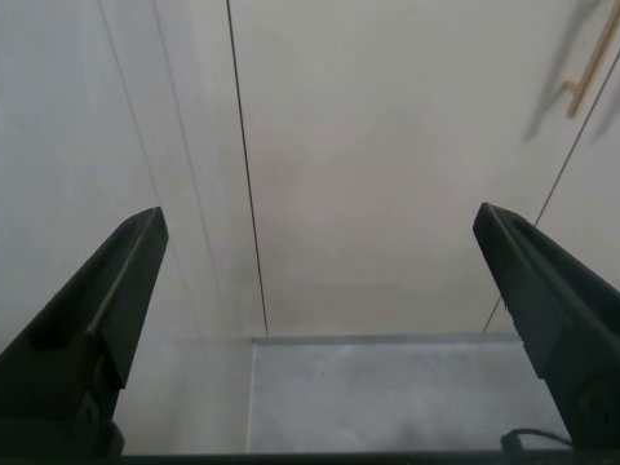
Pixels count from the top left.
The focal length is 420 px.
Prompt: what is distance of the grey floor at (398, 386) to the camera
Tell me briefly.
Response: It's about 782 millimeters away.

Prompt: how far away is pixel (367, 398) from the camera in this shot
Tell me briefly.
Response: The depth is 764 millimeters.

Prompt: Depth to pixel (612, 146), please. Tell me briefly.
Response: 479 millimeters or so.

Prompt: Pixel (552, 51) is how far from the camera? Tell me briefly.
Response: Its depth is about 401 millimeters.

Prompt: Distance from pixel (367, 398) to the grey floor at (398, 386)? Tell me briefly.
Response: Looks like 64 millimeters.

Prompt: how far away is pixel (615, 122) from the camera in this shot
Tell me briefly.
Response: Roughly 458 millimeters from the viewpoint.

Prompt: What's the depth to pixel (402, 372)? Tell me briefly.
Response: The depth is 800 millimeters.

